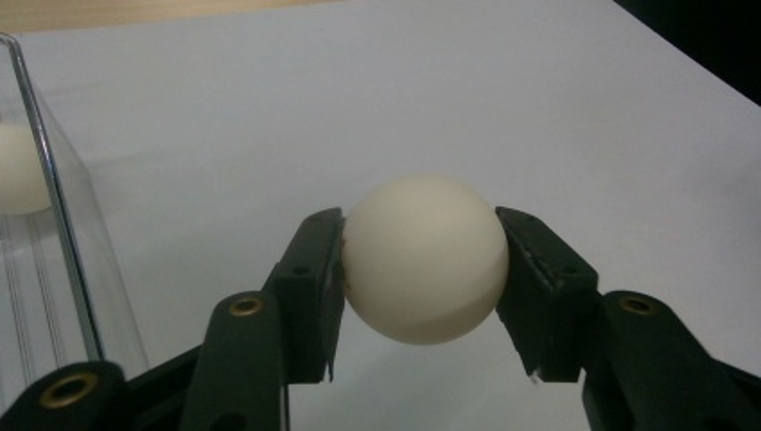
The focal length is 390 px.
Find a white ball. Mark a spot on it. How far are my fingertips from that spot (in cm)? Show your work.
Where the fingertips would meet: pixel (413, 241), depth: about 11.4 cm
White ball: pixel (424, 255), depth: about 7.2 cm
Forward = object depth - fingertip depth = 7.2 - 11.4 = -4.2 cm
Right of the fingertips: about -0.2 cm
Down from the fingertips: about 0.0 cm
Straight-line distance = sqrt(forward^2 + right^2 + down^2) = sqrt((-4.2)^2 + (-0.2)^2 + 0.0^2) = 4.2 cm
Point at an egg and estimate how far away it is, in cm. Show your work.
Location: (24, 198)
Opposite edges: (25, 126), (25, 212)
Span in pixels = 212 - 126 = 86 px
Physical span: about 3.8 cm
Depth = focal length * physical span / span in pixels = 390 * 3.8 / 86 = 17.2 cm
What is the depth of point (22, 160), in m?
0.165
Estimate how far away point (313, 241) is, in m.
0.078
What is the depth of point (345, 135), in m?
0.262
